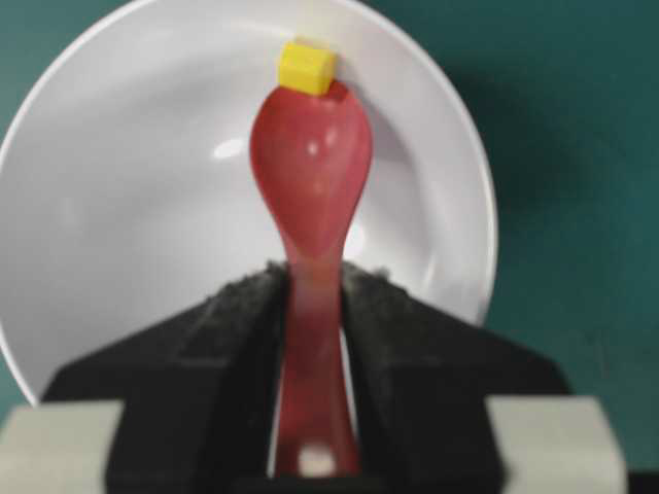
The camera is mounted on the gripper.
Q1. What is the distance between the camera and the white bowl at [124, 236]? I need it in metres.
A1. Depth: 0.237 m.

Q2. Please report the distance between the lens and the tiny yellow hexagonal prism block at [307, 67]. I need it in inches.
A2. The tiny yellow hexagonal prism block at [307, 67] sits about 7.6 in away.

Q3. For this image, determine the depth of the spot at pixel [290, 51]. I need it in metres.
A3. About 0.194 m from the camera.

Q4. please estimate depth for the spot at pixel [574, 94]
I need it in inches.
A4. 9.8 in.

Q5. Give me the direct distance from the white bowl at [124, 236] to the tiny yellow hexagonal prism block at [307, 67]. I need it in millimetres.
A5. Looks like 93 mm.

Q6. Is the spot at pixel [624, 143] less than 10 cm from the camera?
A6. Nope

